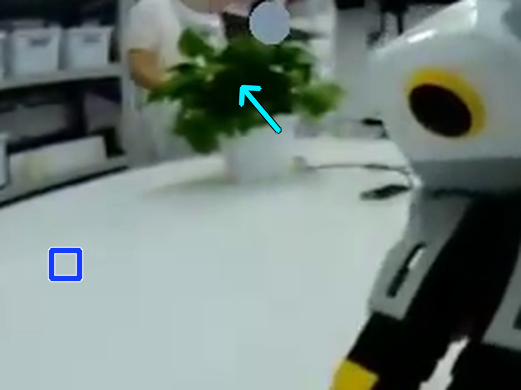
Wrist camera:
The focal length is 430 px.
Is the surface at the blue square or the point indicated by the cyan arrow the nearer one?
It looks like the surface at the blue square is nearer.
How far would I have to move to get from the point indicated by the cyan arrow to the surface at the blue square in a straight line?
Straight line: 443 mm.
